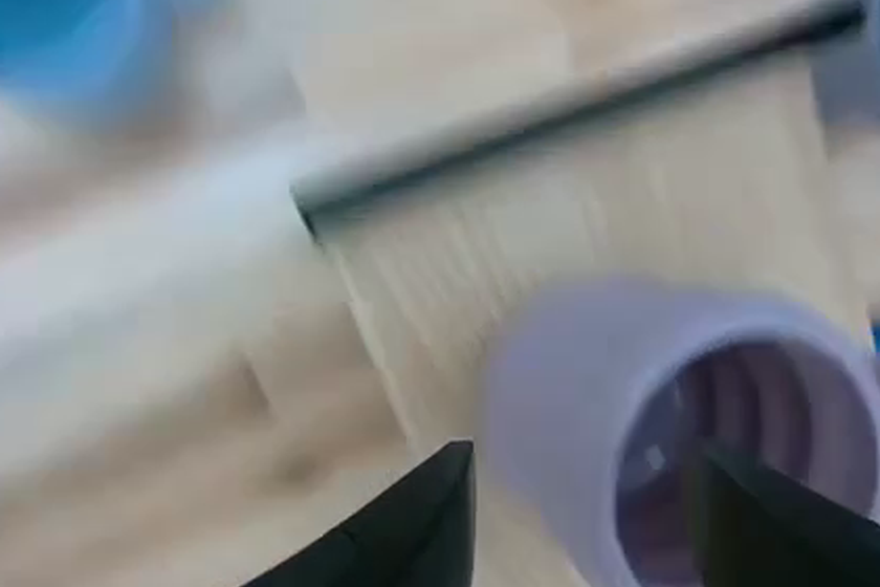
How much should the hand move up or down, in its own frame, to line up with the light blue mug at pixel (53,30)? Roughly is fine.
up 9 centimeters

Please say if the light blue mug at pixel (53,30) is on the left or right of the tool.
left

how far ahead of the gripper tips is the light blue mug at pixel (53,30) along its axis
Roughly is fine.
around 25 centimeters

